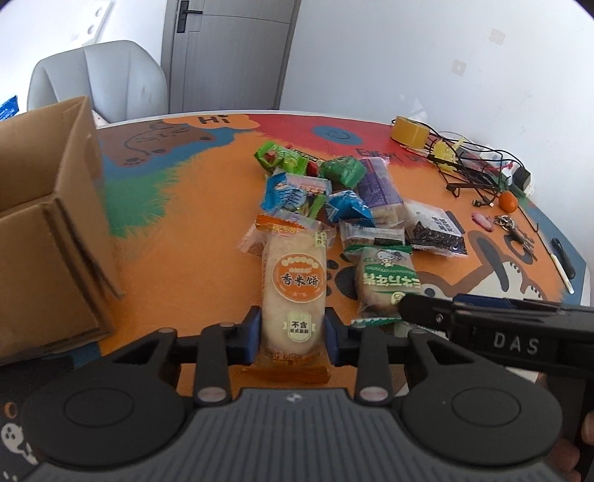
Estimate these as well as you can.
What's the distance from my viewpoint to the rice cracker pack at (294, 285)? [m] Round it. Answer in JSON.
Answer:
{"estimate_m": 0.15}
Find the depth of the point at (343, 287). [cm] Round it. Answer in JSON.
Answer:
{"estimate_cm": 20}
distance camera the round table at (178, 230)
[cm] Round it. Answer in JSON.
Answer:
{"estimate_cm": 21}
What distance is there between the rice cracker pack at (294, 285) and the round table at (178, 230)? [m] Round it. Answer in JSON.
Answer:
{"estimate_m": 0.12}
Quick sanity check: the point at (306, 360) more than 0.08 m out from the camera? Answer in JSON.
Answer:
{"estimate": true}
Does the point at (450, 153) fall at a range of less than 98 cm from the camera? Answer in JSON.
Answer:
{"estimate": true}
